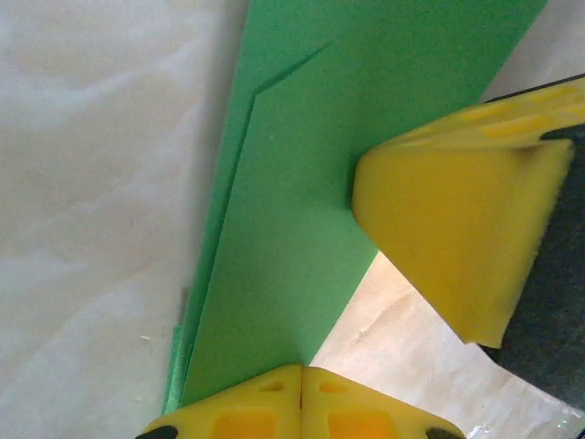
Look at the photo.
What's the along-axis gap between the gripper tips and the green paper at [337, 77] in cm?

0.8 cm

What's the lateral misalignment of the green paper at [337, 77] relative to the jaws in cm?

right by 0.6 cm

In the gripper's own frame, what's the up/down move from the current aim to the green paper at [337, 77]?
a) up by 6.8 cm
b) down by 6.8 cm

a) up by 6.8 cm

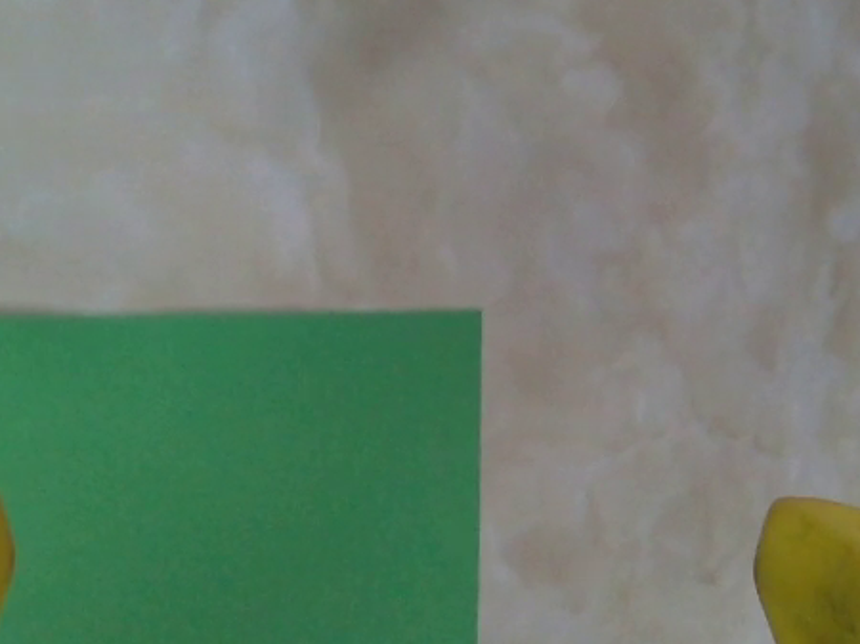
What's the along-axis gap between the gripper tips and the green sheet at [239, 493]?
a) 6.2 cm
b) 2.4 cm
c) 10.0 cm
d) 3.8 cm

d) 3.8 cm

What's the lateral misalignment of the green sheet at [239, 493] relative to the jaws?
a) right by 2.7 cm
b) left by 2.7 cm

b) left by 2.7 cm

